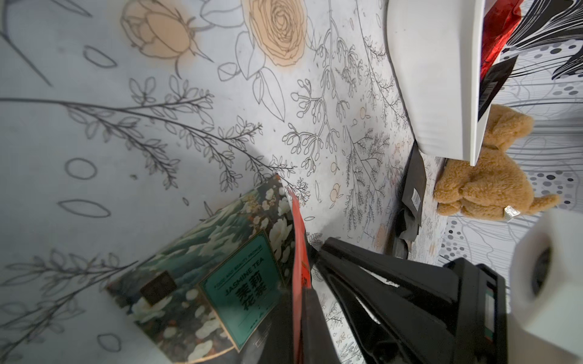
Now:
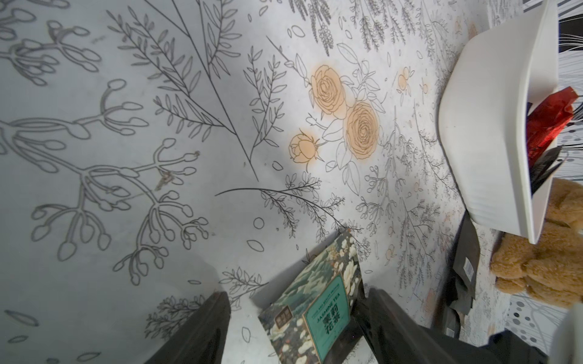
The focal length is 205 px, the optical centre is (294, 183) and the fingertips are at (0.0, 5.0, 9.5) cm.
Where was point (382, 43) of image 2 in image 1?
out of view
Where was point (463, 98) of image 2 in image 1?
out of view
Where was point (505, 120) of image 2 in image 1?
[461, 11]
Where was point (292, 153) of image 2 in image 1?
[135, 37]
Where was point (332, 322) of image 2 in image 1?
[254, 295]
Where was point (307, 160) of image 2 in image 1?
[174, 54]
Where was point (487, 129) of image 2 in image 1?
[440, 27]
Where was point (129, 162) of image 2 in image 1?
out of view
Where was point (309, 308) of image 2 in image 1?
[210, 275]
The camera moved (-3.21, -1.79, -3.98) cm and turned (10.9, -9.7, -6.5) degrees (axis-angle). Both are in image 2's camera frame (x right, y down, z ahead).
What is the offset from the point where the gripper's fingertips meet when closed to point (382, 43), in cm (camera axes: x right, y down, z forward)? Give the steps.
Match in image 1: out of view, so can't triangulate
Depth by eye ≈ 15.6 cm
Right of the camera ≈ 6.7 cm
Down from the camera ≈ -10.0 cm
Offset = (right, down, depth) − fingertips = (6.7, -10.0, 15.6) − (0.0, 5.0, 9.5) = (6.7, -15.0, 6.1) cm
Between the fingers? no
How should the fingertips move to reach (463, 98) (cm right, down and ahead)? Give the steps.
Match in image 1: out of view, so can't triangulate
Depth by eye ≈ 19.2 cm
Right of the camera ≈ 15.8 cm
Down from the camera ≈ -7.5 cm
Offset = (right, down, depth) − fingertips = (15.8, -7.5, 19.2) − (0.0, 5.0, 9.5) = (15.8, -12.5, 9.7) cm
Between the fingers? no
